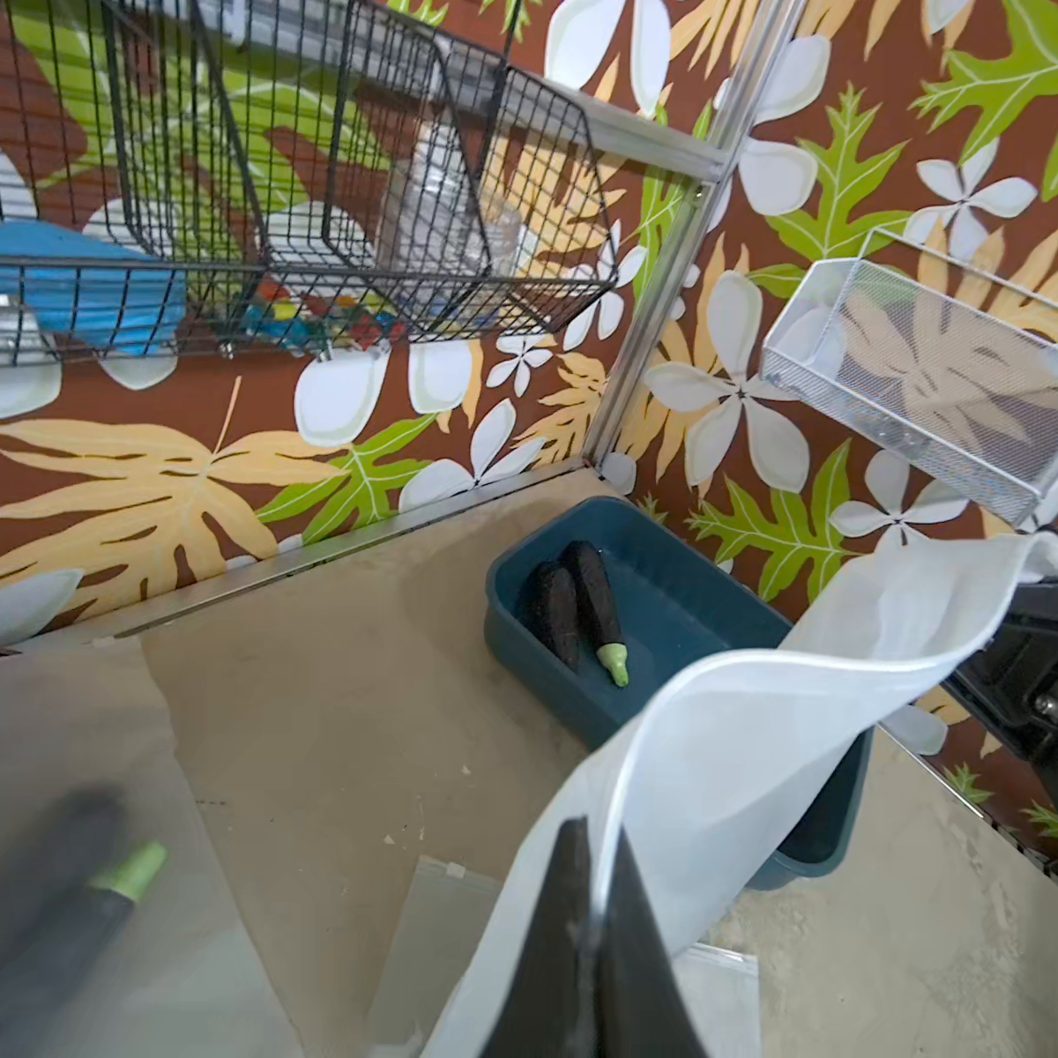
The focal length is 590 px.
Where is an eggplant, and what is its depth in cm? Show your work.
Pixel: (581, 560)
Opposite edges: (575, 540), (623, 686)
Apparent size = √((623 − 575)² + (686 − 540)²) = 154 px
Real size ≈ 15.3 cm
Depth = focal length × real size ÷ apparent size = 590 × 15.3 ÷ 154 = 58.6 cm
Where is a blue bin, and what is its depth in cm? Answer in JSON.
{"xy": [693, 614], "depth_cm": 66.4}
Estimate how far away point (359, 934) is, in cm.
35.6
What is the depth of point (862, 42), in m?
0.58
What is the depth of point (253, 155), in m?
0.35
